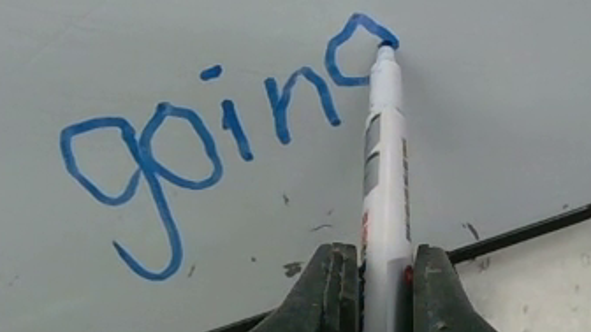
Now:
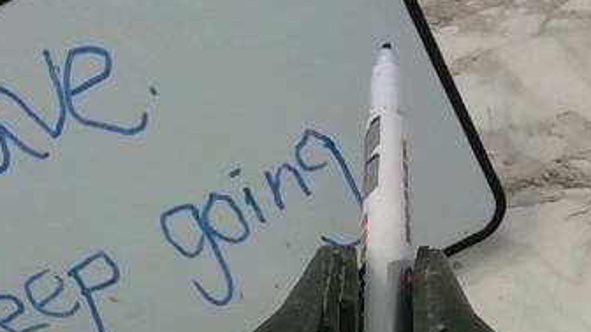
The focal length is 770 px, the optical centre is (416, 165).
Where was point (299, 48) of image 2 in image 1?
out of view
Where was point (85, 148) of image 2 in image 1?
out of view
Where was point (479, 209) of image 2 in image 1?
out of view
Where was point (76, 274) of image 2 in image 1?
out of view
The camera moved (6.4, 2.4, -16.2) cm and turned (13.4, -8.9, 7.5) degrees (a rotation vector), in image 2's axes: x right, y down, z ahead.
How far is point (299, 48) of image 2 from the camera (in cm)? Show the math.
Match in image 1: out of view, so can't triangulate
Estimated depth: about 34.9 cm
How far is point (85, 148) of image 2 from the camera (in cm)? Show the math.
Match in image 1: out of view, so can't triangulate
Estimated depth: about 35.1 cm
